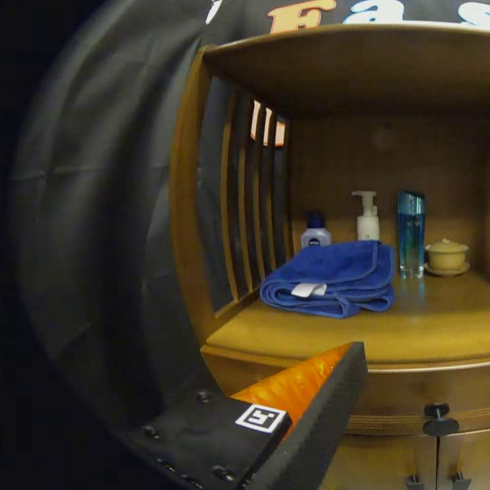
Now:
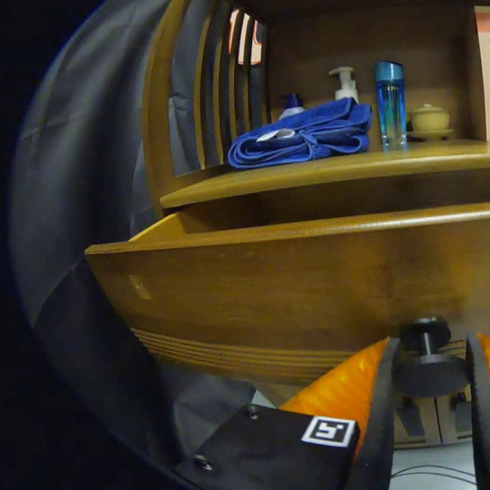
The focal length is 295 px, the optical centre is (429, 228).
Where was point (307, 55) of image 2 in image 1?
[329, 160]
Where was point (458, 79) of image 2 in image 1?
[477, 205]
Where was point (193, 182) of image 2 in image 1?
[229, 316]
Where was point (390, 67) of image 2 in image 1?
[413, 200]
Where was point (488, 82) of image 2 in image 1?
out of view
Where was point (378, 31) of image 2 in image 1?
[402, 149]
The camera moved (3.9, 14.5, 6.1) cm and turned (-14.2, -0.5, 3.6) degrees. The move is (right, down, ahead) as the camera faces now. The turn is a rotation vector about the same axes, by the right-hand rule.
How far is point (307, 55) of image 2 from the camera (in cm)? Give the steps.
Match in image 1: (329, 160)
Lens distortion: too large to triangulate
Depth by eye ≈ 48.0 cm
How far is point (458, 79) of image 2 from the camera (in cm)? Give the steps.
Match in image 1: (477, 205)
Lens distortion: too large to triangulate
Depth by eye ≈ 54.1 cm
